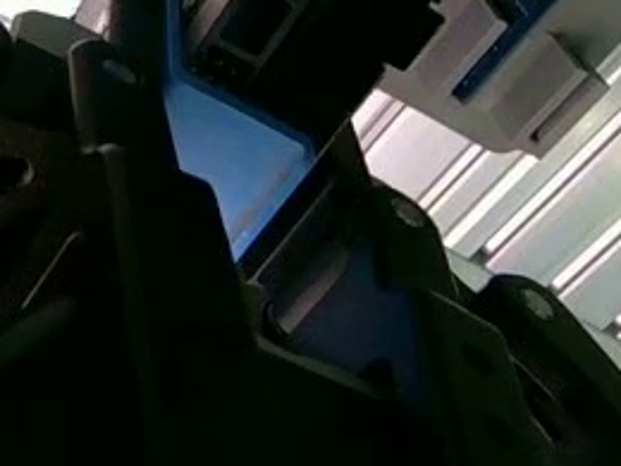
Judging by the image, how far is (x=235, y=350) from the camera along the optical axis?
82mm

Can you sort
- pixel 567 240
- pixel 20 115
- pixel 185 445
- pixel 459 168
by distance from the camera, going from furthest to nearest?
1. pixel 567 240
2. pixel 459 168
3. pixel 20 115
4. pixel 185 445

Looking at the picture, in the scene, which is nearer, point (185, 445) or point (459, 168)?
point (185, 445)

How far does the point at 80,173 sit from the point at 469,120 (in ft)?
0.92

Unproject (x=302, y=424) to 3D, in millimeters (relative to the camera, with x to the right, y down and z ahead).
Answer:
(-1, 17, 91)

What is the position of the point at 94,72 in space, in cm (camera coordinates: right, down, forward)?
(-2.5, -1.9, 10.7)

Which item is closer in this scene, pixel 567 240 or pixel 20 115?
pixel 20 115

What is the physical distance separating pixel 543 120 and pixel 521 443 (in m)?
0.27

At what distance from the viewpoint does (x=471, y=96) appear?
0.33 metres

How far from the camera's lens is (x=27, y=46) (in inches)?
4.37

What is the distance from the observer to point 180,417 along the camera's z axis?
0.238ft

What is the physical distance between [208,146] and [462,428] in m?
0.06

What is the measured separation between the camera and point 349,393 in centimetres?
9.8

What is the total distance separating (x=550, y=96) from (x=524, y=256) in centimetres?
10.1

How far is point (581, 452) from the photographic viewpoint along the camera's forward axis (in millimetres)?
113

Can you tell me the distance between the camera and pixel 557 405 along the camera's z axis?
117 millimetres

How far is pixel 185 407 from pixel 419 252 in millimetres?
54

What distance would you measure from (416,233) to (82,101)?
1.85 inches

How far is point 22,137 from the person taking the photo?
0.11 meters

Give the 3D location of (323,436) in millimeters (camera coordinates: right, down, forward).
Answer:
(1, 18, 91)

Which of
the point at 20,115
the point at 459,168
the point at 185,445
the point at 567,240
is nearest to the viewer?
the point at 185,445

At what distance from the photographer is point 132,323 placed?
0.256 ft

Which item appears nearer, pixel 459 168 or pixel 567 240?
pixel 459 168
